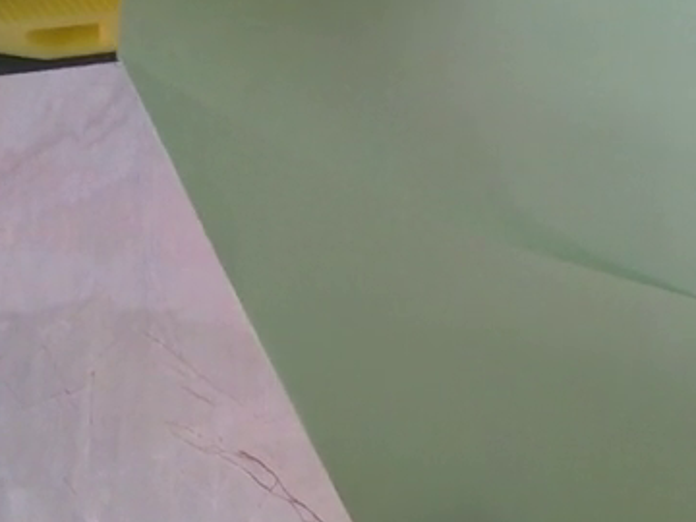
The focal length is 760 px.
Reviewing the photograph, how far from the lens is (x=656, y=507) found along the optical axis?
9.5cm

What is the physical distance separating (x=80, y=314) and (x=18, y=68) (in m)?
0.101

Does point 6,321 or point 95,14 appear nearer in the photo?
point 95,14

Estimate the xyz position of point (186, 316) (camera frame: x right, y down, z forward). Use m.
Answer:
(-0.036, 0.013, 0.180)

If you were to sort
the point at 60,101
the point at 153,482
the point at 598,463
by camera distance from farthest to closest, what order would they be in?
the point at 60,101 → the point at 153,482 → the point at 598,463

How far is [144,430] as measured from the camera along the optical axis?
7.42 inches

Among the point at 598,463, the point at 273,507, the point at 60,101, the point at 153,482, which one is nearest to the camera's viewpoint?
the point at 598,463

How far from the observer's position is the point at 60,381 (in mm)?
219

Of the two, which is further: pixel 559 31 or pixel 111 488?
pixel 111 488

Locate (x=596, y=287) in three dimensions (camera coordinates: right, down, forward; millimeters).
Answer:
(34, 4, 101)

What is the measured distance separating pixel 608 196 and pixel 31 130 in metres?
0.196

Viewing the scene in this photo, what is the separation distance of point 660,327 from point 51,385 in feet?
0.590

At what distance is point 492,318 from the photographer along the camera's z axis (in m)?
0.101

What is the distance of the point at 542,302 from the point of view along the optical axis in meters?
0.102

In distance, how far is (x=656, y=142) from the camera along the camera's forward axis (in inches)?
3.88

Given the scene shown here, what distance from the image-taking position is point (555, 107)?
4.07 inches

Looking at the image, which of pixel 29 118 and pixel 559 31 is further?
pixel 29 118

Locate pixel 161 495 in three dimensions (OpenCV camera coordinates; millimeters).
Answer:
(-43, 55, 182)

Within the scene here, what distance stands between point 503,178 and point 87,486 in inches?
5.98

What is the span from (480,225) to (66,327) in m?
0.152

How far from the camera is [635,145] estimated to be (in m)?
0.100

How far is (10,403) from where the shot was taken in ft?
0.790
